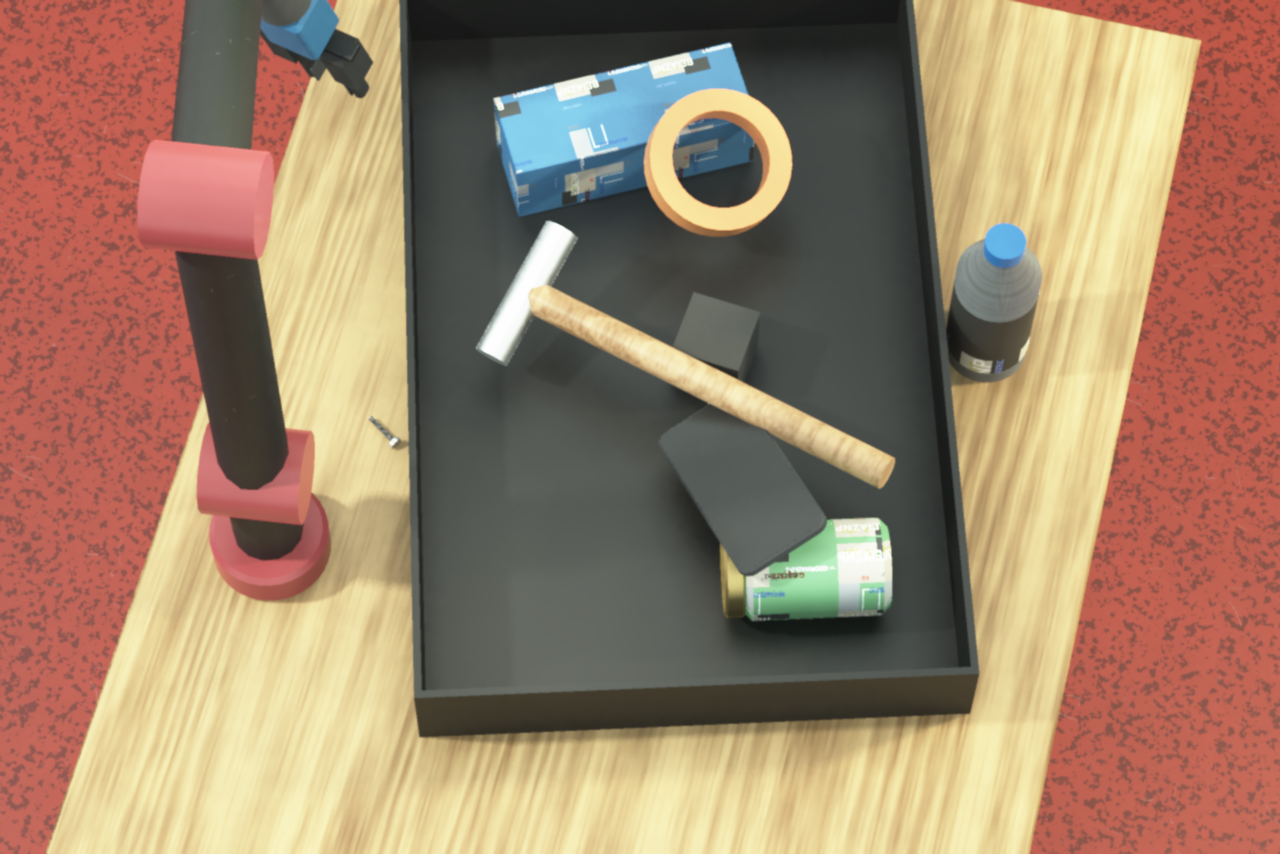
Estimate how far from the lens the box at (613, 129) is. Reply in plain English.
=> The distance from the camera to the box at (613, 129) is 2.72 metres.
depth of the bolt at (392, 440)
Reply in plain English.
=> Looking through the camera, the bolt at (392, 440) is about 2.67 metres away.
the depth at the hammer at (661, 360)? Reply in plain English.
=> In this image, the depth of the hammer at (661, 360) is roughly 2.62 metres.
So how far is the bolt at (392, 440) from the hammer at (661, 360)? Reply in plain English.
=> The distance separating the bolt at (392, 440) and the hammer at (661, 360) is roughly 0.22 metres.
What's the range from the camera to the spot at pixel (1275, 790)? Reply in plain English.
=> The z-distance from the camera to the spot at pixel (1275, 790) is 3.48 metres.
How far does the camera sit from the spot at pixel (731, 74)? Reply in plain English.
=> The camera is separated from the spot at pixel (731, 74) by 2.74 metres.
